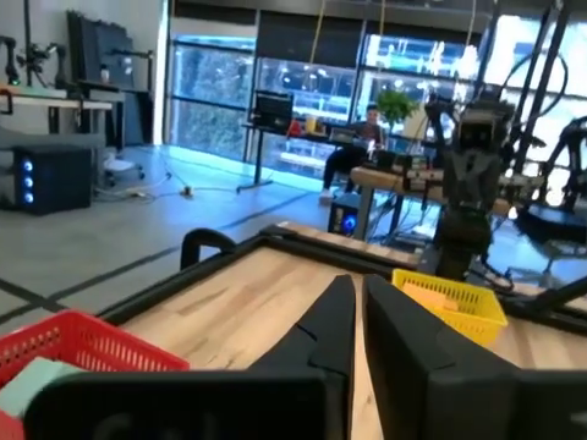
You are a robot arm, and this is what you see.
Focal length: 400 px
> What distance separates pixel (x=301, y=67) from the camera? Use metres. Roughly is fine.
4.40 metres
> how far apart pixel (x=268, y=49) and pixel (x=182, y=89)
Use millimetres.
1265 millimetres
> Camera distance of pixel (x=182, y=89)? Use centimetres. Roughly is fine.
506 centimetres
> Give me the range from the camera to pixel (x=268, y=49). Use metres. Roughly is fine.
4.51 metres
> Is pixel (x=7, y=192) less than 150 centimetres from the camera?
No
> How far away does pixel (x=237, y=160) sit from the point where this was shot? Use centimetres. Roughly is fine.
500 centimetres
